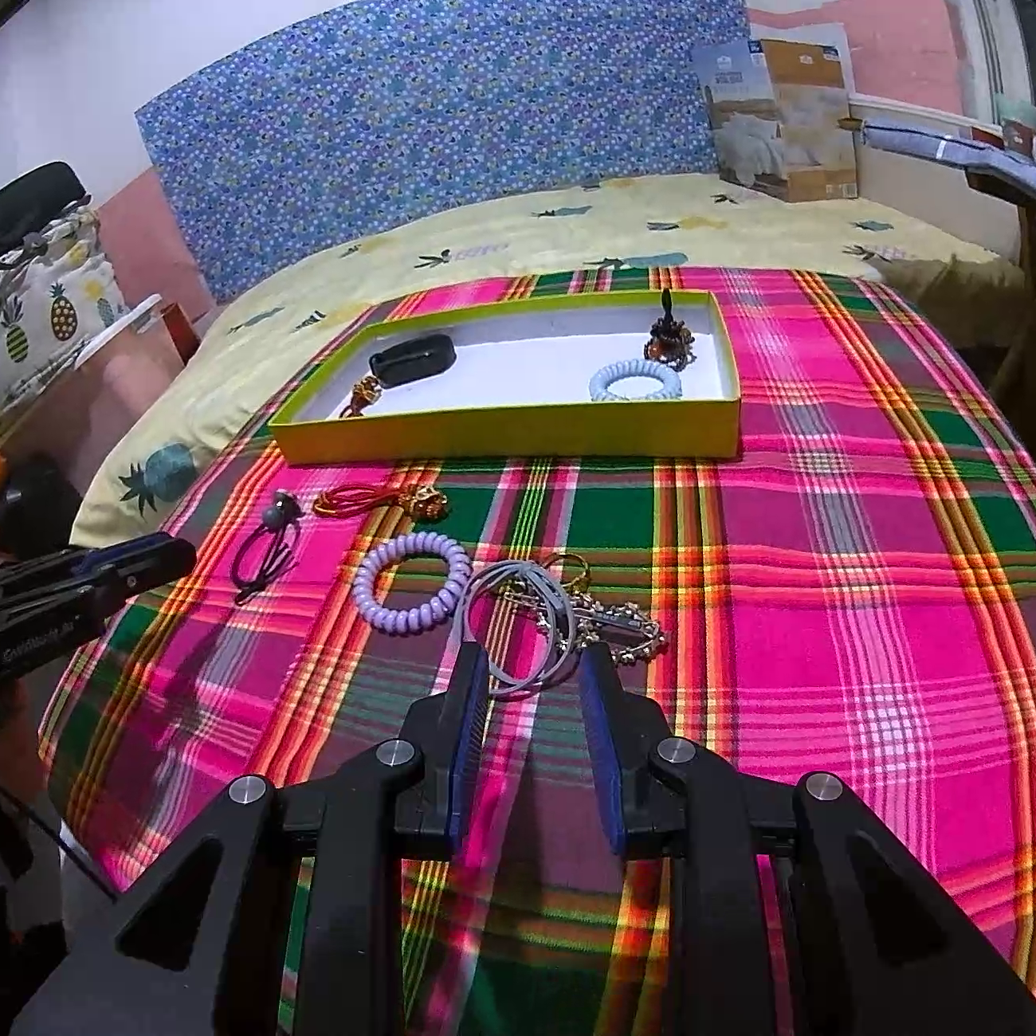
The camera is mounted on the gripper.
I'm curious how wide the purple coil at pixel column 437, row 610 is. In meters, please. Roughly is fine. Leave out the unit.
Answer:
0.05
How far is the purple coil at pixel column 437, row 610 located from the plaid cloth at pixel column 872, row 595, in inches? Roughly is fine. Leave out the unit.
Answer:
7
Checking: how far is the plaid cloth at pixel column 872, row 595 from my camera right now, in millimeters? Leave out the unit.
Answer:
157
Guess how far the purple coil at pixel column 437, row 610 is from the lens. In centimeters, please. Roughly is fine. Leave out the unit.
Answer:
19
